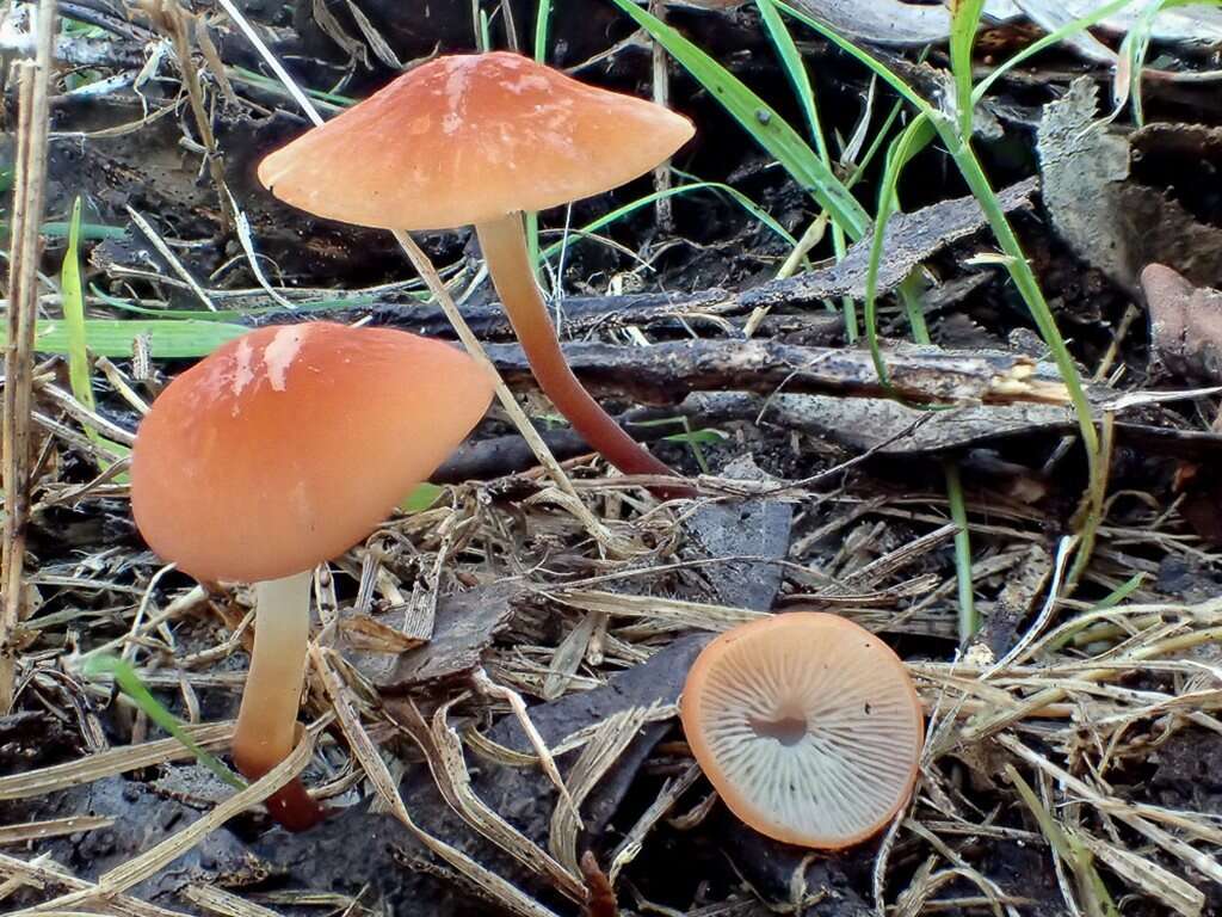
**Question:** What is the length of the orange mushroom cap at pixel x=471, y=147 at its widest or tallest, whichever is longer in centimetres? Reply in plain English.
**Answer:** From one end to the other, the orange mushroom cap at pixel x=471, y=147 is roughly 4.6 cm.

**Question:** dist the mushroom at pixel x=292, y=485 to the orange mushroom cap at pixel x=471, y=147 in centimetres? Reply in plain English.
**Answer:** The actual distance between the mushroom at pixel x=292, y=485 and the orange mushroom cap at pixel x=471, y=147 is close to 4.4 cm.

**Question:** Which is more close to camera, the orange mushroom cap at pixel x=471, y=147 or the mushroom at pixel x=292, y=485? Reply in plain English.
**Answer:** Of the orange mushroom cap at pixel x=471, y=147 and the mushroom at pixel x=292, y=485, the lower depth value goes to the mushroom.

